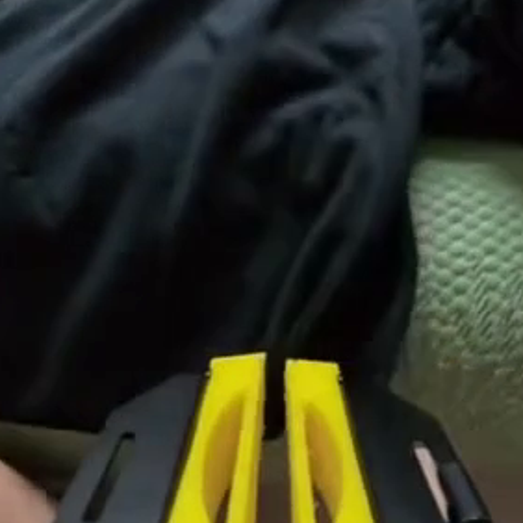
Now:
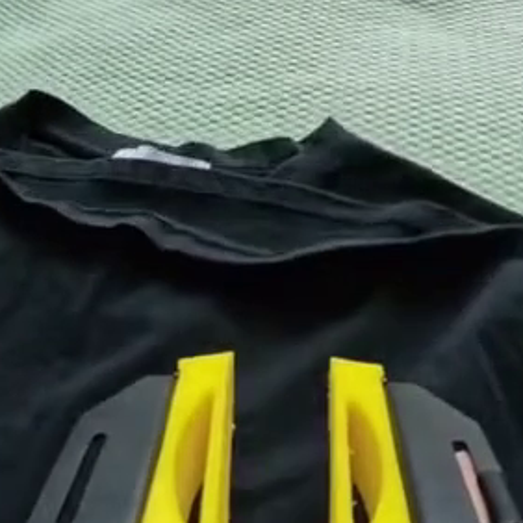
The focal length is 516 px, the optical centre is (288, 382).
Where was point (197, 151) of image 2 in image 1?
out of view
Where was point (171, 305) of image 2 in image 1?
out of view
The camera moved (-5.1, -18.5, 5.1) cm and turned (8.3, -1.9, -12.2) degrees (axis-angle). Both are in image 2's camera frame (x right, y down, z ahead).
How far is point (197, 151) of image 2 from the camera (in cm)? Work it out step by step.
In image 1: out of view, so can't triangulate
Depth ≈ 25.1 cm
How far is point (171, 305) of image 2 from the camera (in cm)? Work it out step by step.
In image 1: out of view, so can't triangulate
Depth ≈ 21.2 cm
